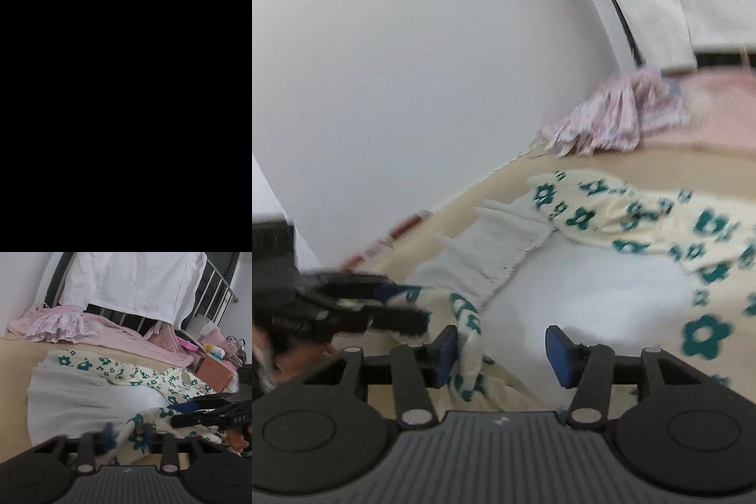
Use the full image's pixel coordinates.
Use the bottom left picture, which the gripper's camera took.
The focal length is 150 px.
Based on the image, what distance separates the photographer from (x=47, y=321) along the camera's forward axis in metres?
0.35

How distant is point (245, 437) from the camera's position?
0.16m

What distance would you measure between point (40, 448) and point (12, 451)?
7.7 cm

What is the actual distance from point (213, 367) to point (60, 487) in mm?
789

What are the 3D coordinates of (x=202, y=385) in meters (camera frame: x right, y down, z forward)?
(0.283, 0.024, 0.482)

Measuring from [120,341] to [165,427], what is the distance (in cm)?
47.0

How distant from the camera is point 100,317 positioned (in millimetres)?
703

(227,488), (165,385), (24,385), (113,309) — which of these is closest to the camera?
(227,488)

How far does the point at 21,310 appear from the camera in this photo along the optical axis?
1.447 ft

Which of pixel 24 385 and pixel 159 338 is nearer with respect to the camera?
pixel 24 385

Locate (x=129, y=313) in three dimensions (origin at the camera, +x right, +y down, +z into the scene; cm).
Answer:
(2.1, -36.4, 75.4)

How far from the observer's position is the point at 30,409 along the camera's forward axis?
0.480ft

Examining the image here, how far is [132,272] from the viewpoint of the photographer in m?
0.63

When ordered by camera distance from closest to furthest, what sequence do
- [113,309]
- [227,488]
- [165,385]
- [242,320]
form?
[227,488] → [165,385] → [113,309] → [242,320]

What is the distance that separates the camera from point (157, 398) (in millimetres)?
298

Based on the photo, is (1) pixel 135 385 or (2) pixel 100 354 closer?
(1) pixel 135 385

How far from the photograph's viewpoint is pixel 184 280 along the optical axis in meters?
0.74

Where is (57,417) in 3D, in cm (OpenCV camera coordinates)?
(-8.1, 4.5, 15.1)

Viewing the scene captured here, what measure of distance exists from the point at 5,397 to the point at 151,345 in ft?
2.54

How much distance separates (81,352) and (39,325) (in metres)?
0.18

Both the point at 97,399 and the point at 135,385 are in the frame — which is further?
the point at 135,385

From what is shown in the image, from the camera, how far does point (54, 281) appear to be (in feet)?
1.97

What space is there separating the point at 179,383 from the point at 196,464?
1.394ft
